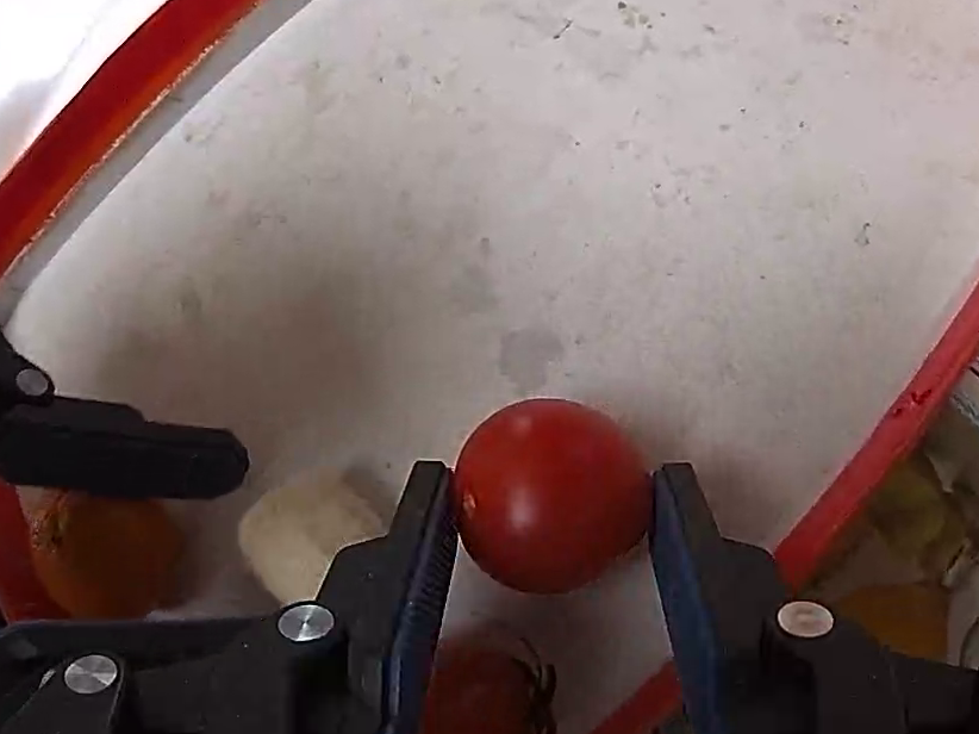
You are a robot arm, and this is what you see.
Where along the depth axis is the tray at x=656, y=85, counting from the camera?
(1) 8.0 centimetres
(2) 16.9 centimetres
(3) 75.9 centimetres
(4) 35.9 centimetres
(2)
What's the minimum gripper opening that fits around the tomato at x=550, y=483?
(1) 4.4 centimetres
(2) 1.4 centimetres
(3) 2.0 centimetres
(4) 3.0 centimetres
(4)
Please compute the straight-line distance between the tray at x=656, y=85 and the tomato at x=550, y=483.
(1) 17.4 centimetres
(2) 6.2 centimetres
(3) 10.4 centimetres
(3)
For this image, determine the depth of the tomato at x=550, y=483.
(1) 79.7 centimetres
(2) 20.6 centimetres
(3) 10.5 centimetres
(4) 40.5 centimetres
(3)
